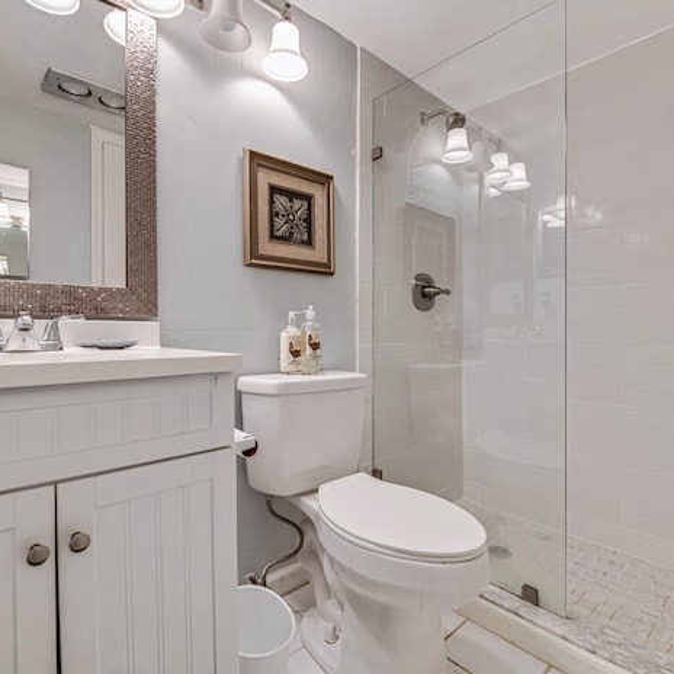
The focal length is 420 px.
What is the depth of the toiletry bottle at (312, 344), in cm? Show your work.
Opposite edges: (311, 306), (311, 374)
True size ≈ 22.9 cm
Size in pixels = 374 - 306 = 68 px
Distance from the camera = focal length * true size / size in pixels = 420 * 22.9 / 68 = 141.4 cm
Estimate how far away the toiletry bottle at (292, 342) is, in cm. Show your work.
Opposite edges: (291, 310), (289, 373)
True size ≈ 20.7 cm
Size in pixels = sqrt((291 - 289)^2 + (373 - 310)^2) = 63 px
Distance from the camera = focal length * true size / size in pixels = 420 * 20.7 / 63 = 138.0 cm
